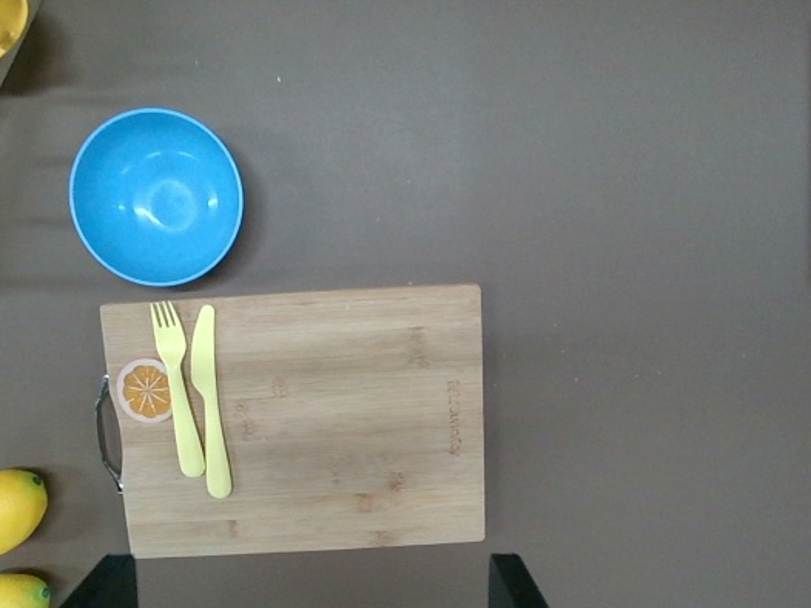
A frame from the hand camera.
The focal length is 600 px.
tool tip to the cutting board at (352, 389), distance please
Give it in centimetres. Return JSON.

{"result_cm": 36.4}

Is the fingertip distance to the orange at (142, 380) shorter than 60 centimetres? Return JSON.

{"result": true}

